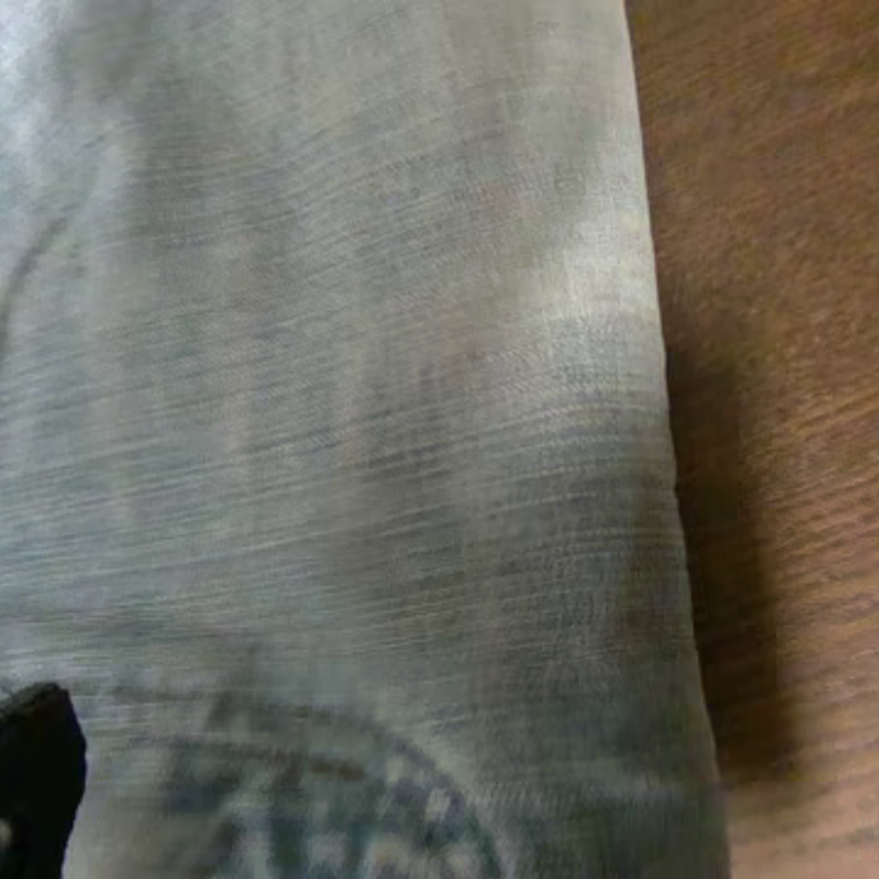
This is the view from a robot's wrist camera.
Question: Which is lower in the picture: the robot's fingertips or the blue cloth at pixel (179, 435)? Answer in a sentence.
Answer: In the picture, the robot's fingertips appear lower than the blue cloth at pixel (179, 435).

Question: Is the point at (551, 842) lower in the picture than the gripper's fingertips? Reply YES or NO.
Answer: YES.

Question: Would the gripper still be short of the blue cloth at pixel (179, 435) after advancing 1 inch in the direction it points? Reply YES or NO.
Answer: YES

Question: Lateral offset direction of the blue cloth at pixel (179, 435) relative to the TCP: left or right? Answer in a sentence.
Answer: Aligning the TCP with the blue cloth at pixel (179, 435) requires a shift to the left.

